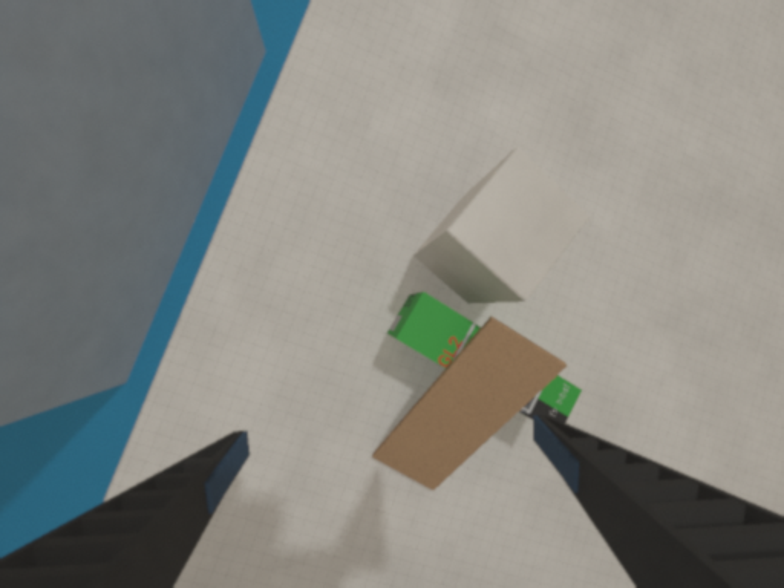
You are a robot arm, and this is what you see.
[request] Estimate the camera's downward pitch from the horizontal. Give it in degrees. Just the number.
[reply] 81
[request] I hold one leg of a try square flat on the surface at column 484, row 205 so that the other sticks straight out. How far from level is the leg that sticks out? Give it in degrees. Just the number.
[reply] 90
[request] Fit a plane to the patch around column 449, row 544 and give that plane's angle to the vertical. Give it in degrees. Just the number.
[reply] 90
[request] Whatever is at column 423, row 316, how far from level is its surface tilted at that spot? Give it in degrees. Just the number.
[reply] 0
